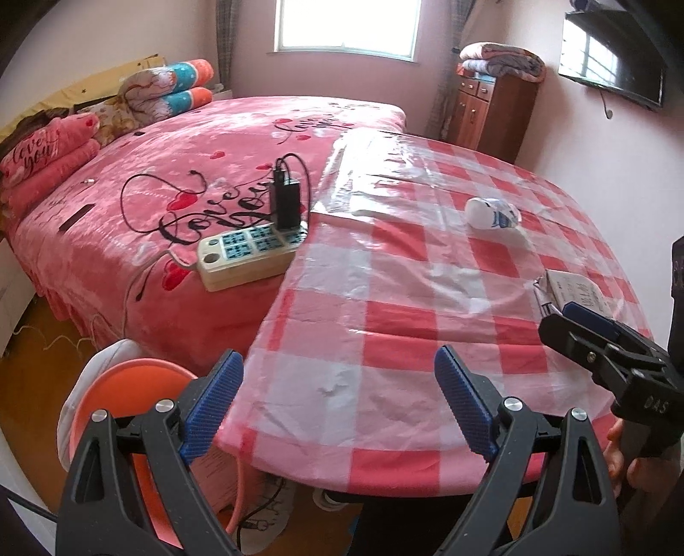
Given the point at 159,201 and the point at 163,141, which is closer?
the point at 159,201

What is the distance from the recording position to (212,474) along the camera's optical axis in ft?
0.80

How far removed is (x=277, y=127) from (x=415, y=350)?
3.074ft

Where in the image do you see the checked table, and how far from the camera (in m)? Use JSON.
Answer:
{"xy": [385, 325], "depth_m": 0.191}

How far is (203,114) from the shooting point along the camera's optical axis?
1.15 metres

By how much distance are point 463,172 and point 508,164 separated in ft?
0.72

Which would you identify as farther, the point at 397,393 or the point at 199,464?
the point at 199,464

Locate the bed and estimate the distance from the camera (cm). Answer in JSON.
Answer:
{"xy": [193, 171], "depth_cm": 59.0}

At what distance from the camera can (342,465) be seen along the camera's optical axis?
0.12 m

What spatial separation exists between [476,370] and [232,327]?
0.902 feet

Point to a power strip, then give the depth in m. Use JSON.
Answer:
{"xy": [252, 252], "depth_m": 0.319}

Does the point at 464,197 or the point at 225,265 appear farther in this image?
the point at 464,197

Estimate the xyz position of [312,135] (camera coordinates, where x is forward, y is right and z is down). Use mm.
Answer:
(755, -82, -462)

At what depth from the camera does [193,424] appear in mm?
63

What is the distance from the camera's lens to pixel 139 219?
1.422 feet

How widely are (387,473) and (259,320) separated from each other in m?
0.23

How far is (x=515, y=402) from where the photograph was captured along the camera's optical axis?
6.5 centimetres

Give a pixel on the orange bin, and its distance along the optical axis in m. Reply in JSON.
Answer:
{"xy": [128, 385], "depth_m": 0.204}

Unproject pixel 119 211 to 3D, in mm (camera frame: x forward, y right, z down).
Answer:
(462, -535, -166)

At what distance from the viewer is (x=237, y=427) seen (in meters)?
0.13

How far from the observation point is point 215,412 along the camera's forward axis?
0.08 metres
